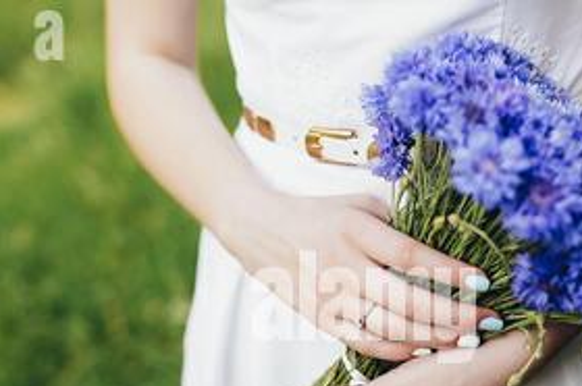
> What does the gold belt buckle measure lengthwise? (Unit: metres)
It measures roughly 0.049 m.
> Tell me if the gold belt buckle would slide into a 0.05 m opening without touching the sides. Answer yes or no.
yes
